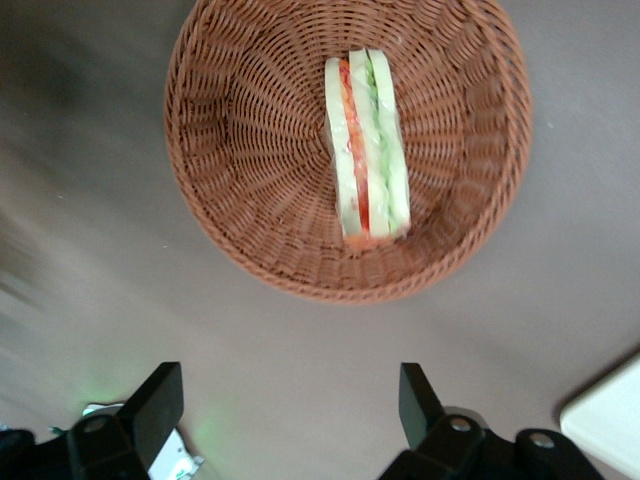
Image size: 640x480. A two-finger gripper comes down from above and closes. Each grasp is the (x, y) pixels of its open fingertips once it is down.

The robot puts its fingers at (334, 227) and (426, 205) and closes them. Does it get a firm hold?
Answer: Yes

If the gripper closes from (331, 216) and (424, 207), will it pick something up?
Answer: Yes

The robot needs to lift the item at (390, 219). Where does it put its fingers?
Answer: [[314, 173], [430, 150]]

